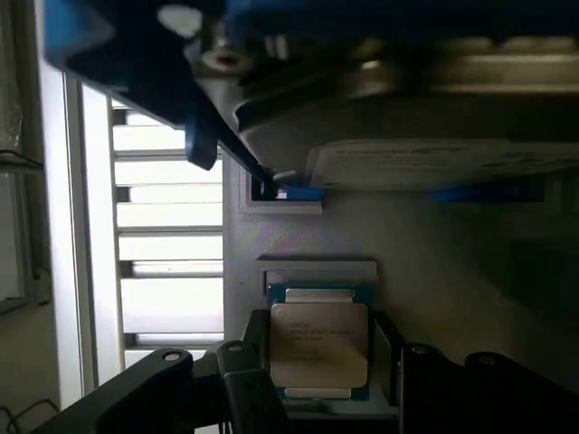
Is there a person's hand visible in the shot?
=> No, there's no hand in view.
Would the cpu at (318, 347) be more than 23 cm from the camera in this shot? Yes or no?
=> no
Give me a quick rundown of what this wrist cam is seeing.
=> A black gripper is at the bottom edge with a square processor chip between its fingers, over a grey surface. A blurry metal part with blue plastic pieces fills the top of the view. Bright white slats run along the left side.
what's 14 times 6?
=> It's 84.
